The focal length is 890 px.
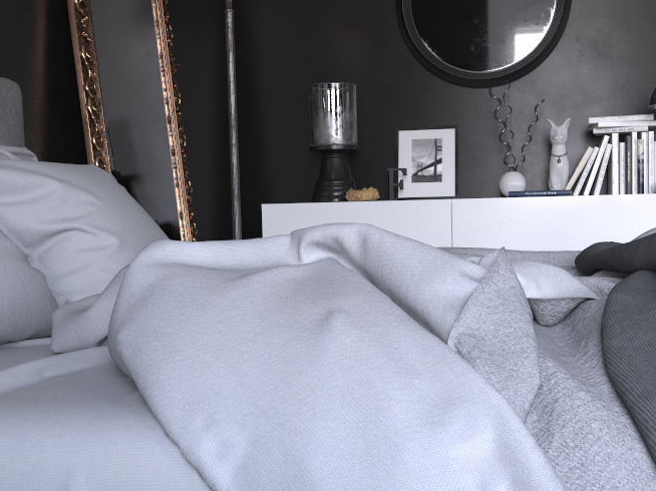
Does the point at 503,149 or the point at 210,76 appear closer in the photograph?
the point at 503,149

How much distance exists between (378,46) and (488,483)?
4.15 m

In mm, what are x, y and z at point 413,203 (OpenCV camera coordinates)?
(407, -197, 4210)

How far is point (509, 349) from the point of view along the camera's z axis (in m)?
1.10

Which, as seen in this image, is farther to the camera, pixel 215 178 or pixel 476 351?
pixel 215 178

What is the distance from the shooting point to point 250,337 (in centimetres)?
118

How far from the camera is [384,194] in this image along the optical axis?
4896 millimetres

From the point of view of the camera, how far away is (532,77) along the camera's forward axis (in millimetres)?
4705

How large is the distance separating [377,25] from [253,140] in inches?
36.8

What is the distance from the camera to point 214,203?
511 centimetres

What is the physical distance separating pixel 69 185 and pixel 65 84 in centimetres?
151

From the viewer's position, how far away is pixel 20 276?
5.80ft

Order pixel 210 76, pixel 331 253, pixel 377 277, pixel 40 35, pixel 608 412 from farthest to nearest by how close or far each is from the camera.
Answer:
pixel 210 76 > pixel 40 35 > pixel 331 253 > pixel 377 277 > pixel 608 412

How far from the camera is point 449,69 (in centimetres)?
474

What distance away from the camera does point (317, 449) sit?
101cm

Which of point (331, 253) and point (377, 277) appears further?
point (331, 253)

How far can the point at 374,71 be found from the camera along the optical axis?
488cm

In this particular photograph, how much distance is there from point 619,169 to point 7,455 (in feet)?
12.3

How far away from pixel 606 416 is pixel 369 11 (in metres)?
4.16

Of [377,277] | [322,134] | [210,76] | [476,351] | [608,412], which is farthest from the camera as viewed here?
[210,76]

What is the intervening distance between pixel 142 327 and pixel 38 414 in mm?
177

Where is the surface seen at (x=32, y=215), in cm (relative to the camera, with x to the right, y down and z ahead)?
(-70, -7, 217)

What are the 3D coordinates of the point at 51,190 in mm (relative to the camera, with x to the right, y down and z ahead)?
(-674, -133, 2220)
